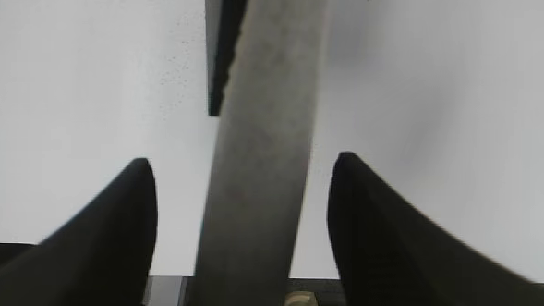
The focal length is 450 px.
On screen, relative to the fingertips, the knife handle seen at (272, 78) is higher.
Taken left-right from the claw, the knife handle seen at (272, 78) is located 4 mm to the right.
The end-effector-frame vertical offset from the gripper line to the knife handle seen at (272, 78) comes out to 46 mm up.
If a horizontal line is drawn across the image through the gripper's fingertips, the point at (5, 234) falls below it.
